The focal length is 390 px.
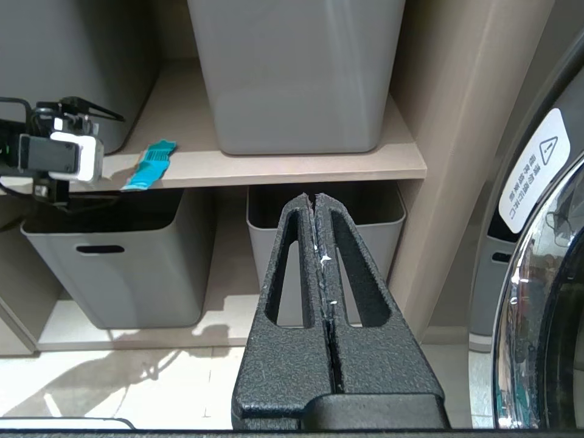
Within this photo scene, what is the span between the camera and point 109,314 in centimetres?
80.2

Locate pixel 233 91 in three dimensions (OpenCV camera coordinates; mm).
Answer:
(-75, -164, 505)

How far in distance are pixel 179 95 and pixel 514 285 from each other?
0.62 meters

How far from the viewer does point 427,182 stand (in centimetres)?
55.7

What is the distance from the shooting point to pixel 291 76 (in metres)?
0.49

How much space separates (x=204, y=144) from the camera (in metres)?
0.61

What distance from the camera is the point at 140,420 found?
0.75 metres

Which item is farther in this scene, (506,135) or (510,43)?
(506,135)

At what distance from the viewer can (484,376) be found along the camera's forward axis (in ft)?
1.22

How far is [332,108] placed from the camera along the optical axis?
0.52m

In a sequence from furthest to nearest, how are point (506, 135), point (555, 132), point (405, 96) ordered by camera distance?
point (405, 96)
point (506, 135)
point (555, 132)

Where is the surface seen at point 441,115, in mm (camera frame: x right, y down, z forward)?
(185, -128, 494)

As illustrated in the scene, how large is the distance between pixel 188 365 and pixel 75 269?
1.009ft

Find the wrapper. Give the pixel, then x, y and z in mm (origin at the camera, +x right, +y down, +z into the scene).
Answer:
[149,164], at (-207, -79, 568)

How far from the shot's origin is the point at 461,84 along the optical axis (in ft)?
1.44

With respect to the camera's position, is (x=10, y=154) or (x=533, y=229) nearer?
(x=533, y=229)

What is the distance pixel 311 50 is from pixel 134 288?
0.54 m

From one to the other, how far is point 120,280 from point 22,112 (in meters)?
0.33
